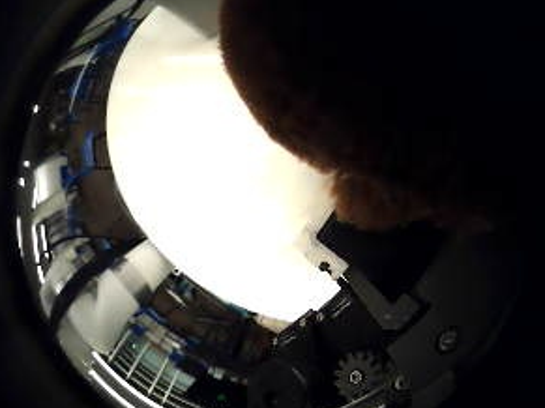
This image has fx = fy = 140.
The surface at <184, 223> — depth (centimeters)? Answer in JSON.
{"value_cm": 19.6}
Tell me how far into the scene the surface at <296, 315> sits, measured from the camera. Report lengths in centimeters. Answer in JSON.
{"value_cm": 22.9}
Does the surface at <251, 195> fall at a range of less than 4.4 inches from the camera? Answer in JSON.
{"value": false}
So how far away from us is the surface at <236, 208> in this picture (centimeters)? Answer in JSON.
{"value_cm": 17.0}
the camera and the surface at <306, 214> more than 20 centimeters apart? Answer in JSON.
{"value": false}
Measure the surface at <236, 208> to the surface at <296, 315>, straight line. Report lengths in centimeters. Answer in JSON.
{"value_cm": 23.7}
